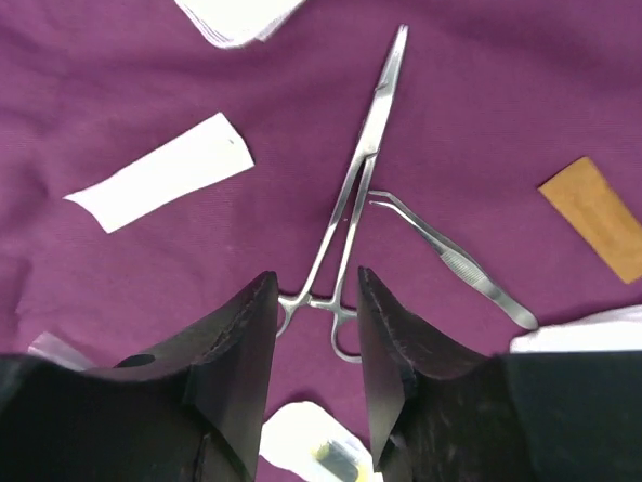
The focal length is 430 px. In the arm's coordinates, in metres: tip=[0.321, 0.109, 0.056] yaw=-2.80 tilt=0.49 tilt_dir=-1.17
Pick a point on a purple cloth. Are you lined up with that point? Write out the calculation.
Purple cloth: at (535, 70)
Where the gripper would land: (320, 248)
Offset right in the picture ≈ 0.075 m
Offset up in the picture ≈ 0.067 m
Picture right, in the arm's axes = (cos(yaw), sin(yaw)) = (cos(-2.80), sin(-2.80)) = (-0.942, -0.335)
Picture up, in the arm's axes = (-sin(yaw), cos(yaw)) = (0.335, -0.942)
Move = offset right × picture right + offset up × picture up = 0.075 × (-0.942, -0.335) + 0.067 × (0.335, -0.942) = (-0.048, -0.088) m
New position = tip + move = (0.321, 0.109) + (-0.048, -0.088) = (0.273, 0.021) m
Length of the move = √((-0.048)² + (-0.088)²) = 0.100 m
Lined up (within 0.02 m)? 0.100 ≥ 0.02, so no
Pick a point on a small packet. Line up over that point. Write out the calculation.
Small packet: at (305, 443)
Where the gripper would land: (320, 248)
Offset right in the picture ≈ -0.011 m
Offset up in the picture ≈ -0.116 m
Picture right, in the arm's axes = (cos(yaw), sin(yaw)) = (cos(-2.80), sin(-2.80)) = (-0.942, -0.335)
Picture up, in the arm's axes = (-sin(yaw), cos(yaw)) = (0.335, -0.942)
Move = offset right × picture right + offset up × picture up = -0.011 × (-0.942, -0.335) + (-0.116) × (0.335, -0.942) = (-0.028, 0.113) m
New position = tip + move = (0.321, 0.109) + (-0.028, 0.113) = (0.293, 0.222) m
Length of the move = √((-0.028)² + 0.113²) = 0.116 m
Already lined up (within 0.02 m)? 0.116 ≥ 0.02, so no
